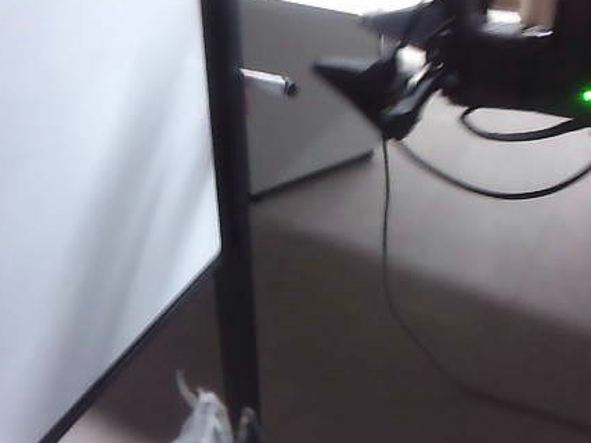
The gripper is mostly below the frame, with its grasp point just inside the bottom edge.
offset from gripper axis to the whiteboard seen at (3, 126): left: 15.6 centimeters; down: 6.6 centimeters
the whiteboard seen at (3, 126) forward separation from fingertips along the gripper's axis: 26.2 centimeters
